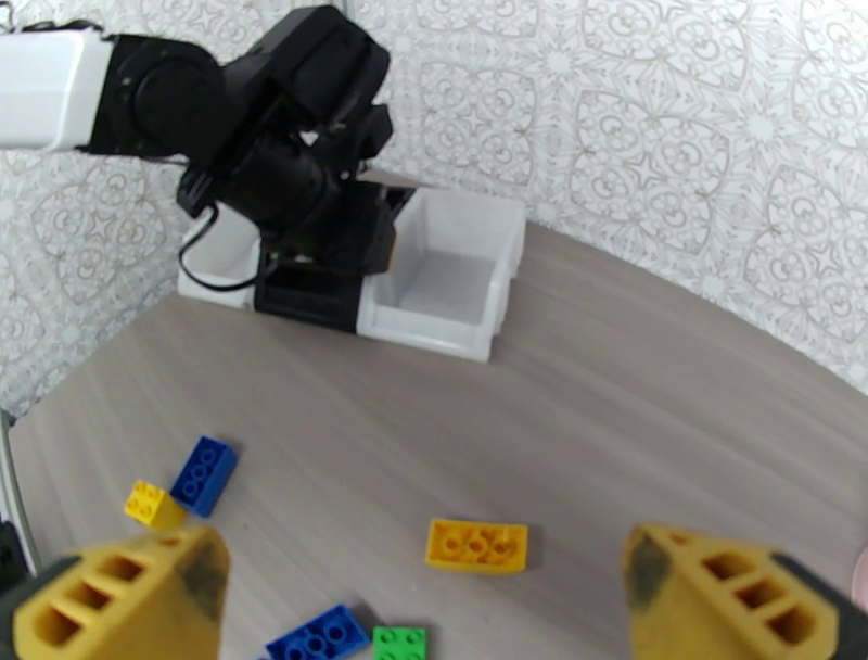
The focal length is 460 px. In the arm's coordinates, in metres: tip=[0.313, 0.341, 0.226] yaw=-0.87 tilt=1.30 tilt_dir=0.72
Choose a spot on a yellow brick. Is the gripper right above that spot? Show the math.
Yellow brick: at (477, 545)
Where the gripper would land: (460, 652)
Gap right in the image ≈ 0.015 m
Gap up in the image ≈ 0.075 m
Image right, in the arm's axes = (cos(yaw), sin(yaw)) = (cos(-0.87), sin(-0.87)) = (0.645, -0.764)
Image up, in the arm's axes = (-sin(yaw), cos(yaw)) = (0.764, 0.645)
Move = gap right × image right + gap up × image up = 0.015 × (0.645, -0.764) + 0.075 × (0.764, 0.645) = (0.067, 0.037) m
New position = tip + move = (0.313, 0.341) + (0.067, 0.037) = (0.380, 0.378) m
Distance to move = √(0.067² + 0.037²) = 0.077 m
Lined up (within 0.02 m)? 0.077 ≥ 0.02, so no
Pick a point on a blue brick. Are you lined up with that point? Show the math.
Blue brick: at (203, 474)
Where the gripper would land: (460, 652)
Gap right in the image ≈ -0.201 m
Gap up in the image ≈ 0.126 m
Image right, in the arm's axes = (cos(yaw), sin(yaw)) = (cos(-0.87), sin(-0.87)) = (0.645, -0.764)
Image up, in the arm's axes = (-sin(yaw), cos(yaw)) = (0.764, 0.645)
Move = gap right × image right + gap up × image up = -0.201 × (0.645, -0.764) + 0.126 × (0.764, 0.645) = (-0.033, 0.235) m
New position = tip + move = (0.313, 0.341) + (-0.033, 0.235) = (0.280, 0.576) m
Distance to move = √((-0.033)² + 0.235²) = 0.237 m
Lined up (within 0.02 m)? 0.237 ≥ 0.02, so no
